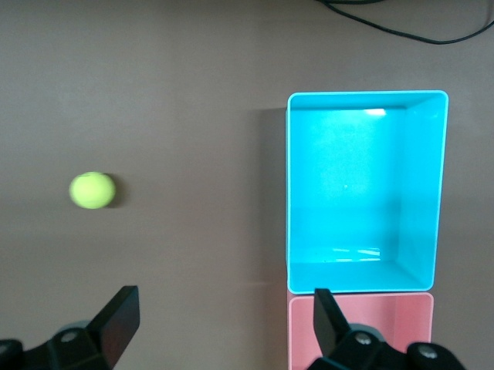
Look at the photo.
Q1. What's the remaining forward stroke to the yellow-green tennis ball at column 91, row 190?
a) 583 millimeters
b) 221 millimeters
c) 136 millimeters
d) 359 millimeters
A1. d

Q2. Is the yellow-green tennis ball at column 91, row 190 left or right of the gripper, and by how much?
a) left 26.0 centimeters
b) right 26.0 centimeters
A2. a

